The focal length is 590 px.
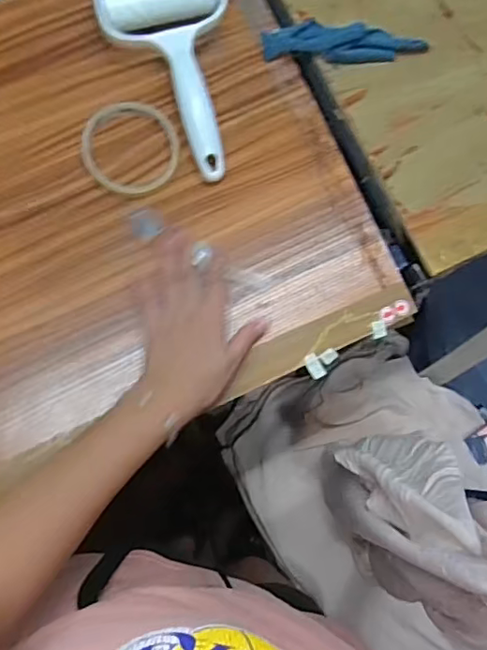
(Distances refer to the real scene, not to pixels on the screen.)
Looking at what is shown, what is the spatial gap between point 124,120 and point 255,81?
13.0 cm

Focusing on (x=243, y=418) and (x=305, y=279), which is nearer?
(x=305, y=279)

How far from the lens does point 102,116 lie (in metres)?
0.568

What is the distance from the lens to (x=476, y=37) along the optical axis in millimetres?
624

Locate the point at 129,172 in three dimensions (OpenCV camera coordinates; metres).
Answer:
(-0.103, -0.136, 0.559)

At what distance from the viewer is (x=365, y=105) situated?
0.583 meters

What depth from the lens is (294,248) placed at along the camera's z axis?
56.2cm

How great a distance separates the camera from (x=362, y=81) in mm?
589

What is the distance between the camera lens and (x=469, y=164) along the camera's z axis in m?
0.588

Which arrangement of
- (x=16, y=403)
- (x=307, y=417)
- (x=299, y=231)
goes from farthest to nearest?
1. (x=307, y=417)
2. (x=299, y=231)
3. (x=16, y=403)

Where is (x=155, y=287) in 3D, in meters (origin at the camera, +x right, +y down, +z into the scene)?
(-0.075, -0.030, 0.518)

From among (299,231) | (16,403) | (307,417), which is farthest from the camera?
(307,417)

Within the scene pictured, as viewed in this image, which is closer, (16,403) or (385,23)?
(16,403)

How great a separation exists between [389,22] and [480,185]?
0.596ft

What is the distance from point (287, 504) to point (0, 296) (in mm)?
557

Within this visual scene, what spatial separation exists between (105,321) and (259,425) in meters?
0.460

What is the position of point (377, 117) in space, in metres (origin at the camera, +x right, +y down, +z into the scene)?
(0.129, -0.194, 0.584)

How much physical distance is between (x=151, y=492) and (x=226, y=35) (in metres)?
0.927

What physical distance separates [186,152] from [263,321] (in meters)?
0.172

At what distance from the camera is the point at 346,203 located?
57.5cm

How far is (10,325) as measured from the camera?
1.724ft

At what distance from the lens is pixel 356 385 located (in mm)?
928

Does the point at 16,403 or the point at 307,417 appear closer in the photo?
the point at 16,403
